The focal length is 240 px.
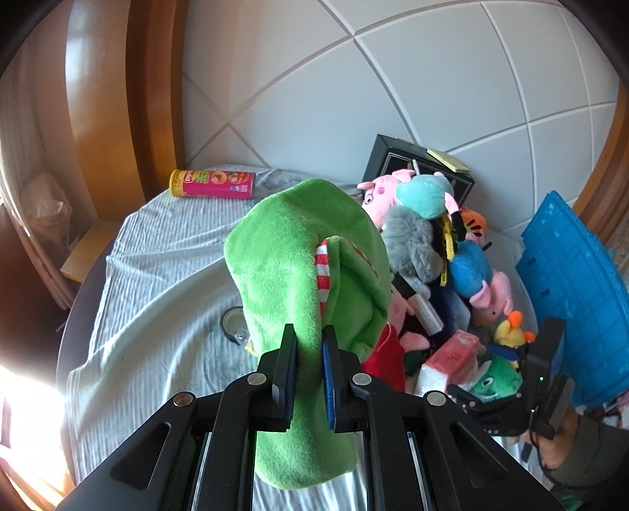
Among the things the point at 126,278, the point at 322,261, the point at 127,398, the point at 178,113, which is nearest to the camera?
the point at 322,261

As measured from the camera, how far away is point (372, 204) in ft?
1.473

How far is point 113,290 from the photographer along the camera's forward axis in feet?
1.123

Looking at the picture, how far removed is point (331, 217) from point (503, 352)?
0.315 meters

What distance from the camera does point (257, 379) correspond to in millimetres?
79

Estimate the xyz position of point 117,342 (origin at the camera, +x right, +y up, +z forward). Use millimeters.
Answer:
(-293, -112, 271)

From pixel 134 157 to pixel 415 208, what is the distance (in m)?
0.735

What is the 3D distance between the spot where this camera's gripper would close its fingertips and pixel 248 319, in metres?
0.039

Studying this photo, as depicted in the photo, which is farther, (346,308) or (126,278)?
(126,278)

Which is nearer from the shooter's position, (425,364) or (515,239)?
(425,364)

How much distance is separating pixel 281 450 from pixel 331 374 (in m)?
0.047

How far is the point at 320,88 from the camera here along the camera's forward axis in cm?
51.1

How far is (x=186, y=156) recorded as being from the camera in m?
0.675

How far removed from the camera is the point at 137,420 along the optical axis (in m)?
0.225

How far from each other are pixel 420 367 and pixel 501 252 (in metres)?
0.644

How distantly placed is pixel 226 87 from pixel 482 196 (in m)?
0.896

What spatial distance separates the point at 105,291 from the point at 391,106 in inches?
31.44

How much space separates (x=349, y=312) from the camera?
0.152 meters

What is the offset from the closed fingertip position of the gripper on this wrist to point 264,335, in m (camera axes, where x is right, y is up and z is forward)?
(-0.026, -0.003, 0.002)

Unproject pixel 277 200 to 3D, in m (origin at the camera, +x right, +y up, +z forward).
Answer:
(-0.022, 0.047, 0.160)

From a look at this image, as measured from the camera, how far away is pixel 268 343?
0.428 ft

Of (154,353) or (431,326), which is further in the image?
(431,326)

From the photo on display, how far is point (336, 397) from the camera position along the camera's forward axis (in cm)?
7.2

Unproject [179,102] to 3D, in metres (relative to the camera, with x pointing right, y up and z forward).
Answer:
(-0.362, 0.460, 0.478)

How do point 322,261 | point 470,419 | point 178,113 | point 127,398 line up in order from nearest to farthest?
point 470,419
point 322,261
point 127,398
point 178,113

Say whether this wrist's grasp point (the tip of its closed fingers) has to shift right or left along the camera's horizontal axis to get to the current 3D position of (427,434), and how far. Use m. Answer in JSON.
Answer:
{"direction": "right", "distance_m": 0.038}

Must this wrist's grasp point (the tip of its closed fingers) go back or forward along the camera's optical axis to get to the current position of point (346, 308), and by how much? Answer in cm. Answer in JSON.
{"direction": "forward", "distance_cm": 2.0}
